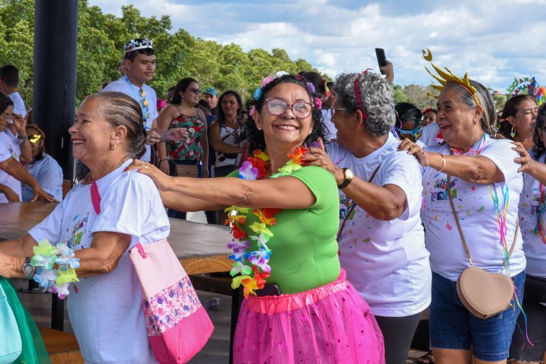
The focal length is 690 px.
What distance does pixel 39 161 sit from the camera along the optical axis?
6250mm

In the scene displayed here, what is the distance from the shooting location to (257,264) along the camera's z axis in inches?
88.4

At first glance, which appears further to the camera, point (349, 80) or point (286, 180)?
point (349, 80)

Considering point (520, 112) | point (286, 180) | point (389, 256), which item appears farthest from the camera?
point (520, 112)

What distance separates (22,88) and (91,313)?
25135mm

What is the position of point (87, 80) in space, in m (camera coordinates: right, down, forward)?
(-7.83, -4.27, 28.84)

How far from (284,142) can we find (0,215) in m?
2.54

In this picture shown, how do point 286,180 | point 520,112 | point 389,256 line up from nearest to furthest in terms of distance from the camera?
1. point 286,180
2. point 389,256
3. point 520,112

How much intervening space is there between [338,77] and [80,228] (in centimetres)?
123

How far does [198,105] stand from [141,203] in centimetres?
628

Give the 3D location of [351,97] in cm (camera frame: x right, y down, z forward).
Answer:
(31, -34, 274)

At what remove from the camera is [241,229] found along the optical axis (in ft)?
7.97

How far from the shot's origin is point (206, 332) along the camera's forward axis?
7.72 ft

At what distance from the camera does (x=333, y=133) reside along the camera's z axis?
506cm

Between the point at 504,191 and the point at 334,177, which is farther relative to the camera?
the point at 504,191

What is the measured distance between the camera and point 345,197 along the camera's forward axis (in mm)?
2848

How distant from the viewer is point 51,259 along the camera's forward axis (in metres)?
2.12

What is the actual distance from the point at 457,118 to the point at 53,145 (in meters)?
6.03

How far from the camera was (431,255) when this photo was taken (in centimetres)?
328

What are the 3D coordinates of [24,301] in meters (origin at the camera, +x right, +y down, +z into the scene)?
(-2.14, 1.03, 5.91)

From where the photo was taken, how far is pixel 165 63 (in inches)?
1298

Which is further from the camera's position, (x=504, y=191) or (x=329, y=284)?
(x=504, y=191)

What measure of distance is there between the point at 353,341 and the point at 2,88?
20.7ft
